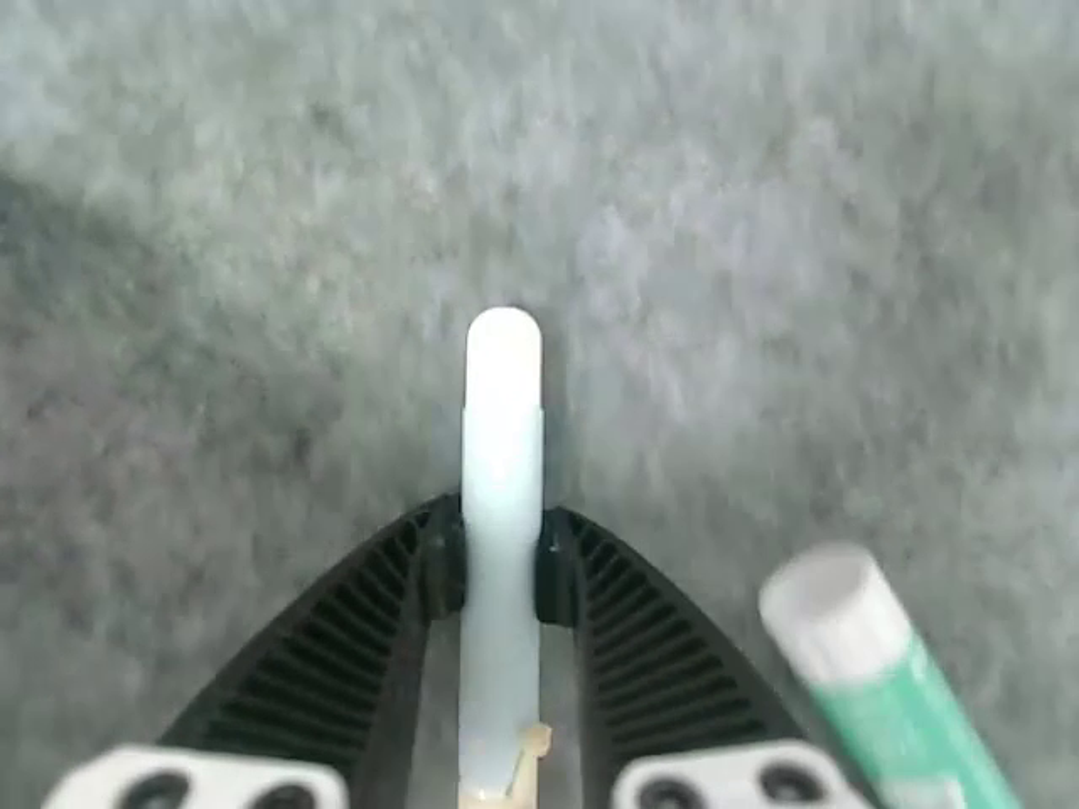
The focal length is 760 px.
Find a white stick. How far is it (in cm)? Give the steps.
Pixel: (503, 439)
Opposite edges: (465, 557), (534, 558)
Apparent size = √((534 − 465)² + (558 − 557)²) = 69 px
Physical size ≈ 1.1 cm
Distance from the camera = focal length × physical size / apparent size = 760 × 1.1 / 69 = 12.1 cm
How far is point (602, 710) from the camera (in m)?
0.088
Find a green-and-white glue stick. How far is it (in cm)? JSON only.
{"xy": [860, 666], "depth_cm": 11.5}
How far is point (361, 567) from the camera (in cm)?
10.4
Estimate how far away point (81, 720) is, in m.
0.121
